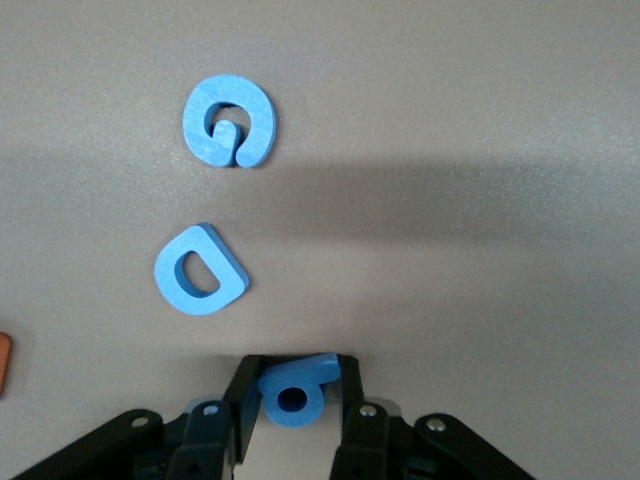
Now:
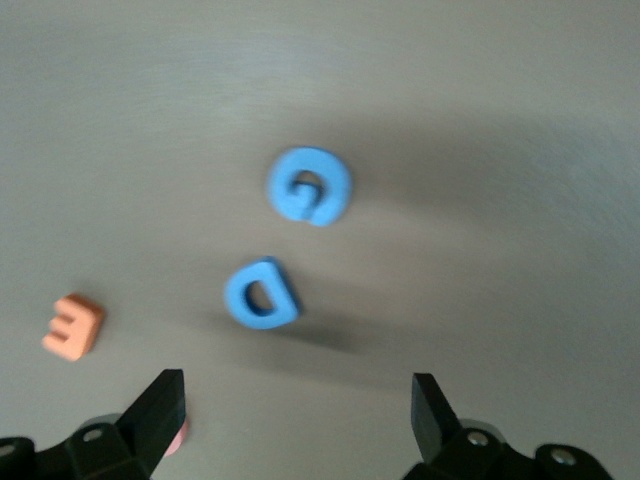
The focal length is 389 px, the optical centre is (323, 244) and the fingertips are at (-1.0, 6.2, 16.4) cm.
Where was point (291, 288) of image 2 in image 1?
[232, 254]
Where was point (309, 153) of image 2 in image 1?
[225, 81]
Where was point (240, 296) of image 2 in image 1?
[175, 274]
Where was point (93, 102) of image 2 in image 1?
out of view
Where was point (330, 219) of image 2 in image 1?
[259, 162]
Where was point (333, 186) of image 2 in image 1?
[257, 121]
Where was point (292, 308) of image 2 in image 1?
[237, 280]
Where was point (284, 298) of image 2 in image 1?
[226, 268]
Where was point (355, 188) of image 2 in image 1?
[282, 121]
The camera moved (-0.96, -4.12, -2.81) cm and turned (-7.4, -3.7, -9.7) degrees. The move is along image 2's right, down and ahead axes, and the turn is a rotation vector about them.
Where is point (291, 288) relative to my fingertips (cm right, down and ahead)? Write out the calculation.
Match in image 1: (232, 254)
Lens distortion: small
With the camera's turn undone = (232, 254) rotated by (7.4, 3.7, 9.7) degrees = (261, 191)
Parallax in y = 191 - 288 = -97 px
Pixels from centre = 191 - 244 = -53 px
Depth = (focal length * move down - pixels from centre * move ahead) / parallax = (389 * (-4.12) - (-53) * (-2.81)) / (-97) = (-1602.68 - 148.93) / (-97) = -1751.61 / (-97) = 18.1 cm
Right of the camera = (x - centre x) * depth / focal length = (291 - 323) * 18.1 / 389 = -1.5 cm
Down from the camera = (y - centre y) * depth / focal length = (288 - 244) * 18.1 / 389 = 2.0 cm
Offset = (right, down, depth) - fingertips = (-1.5, 2.0, 18.1) - (-1.0, 6.2, 16.4) = (-0.5, -4.2, 1.7) cm
Would closing now pinch that exact spot? no
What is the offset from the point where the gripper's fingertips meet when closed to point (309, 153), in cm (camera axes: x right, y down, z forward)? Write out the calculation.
Match in image 1: (225, 81)
Lens distortion: small
With the camera's turn undone = (225, 81) rotated by (7.4, 3.7, 9.7) degrees = (280, 8)
Parallax in y = 8 - 153 = -145 px
Pixels from centre = 8 - 244 = -236 px
Depth = (focal length * move down - pixels from centre * move ahead) / parallax = (389 * (-4.12) - (-236) * (-2.81)) / (-145) = (-1602.68 - 663.16) / (-145) = -2265.84 / (-145) = 15.6 cm
Right of the camera = (x - centre x) * depth / focal length = (309 - 323) * 15.6 / 389 = -0.6 cm
Down from the camera = (y - centre y) * depth / focal length = (153 - 244) * 15.6 / 389 = -3.6 cm
Offset = (right, down, depth) - fingertips = (-0.6, -3.6, 15.6) - (-1.0, 6.2, 16.4) = (0.4, -9.8, -0.8) cm
Would closing now pinch that exact spot? no
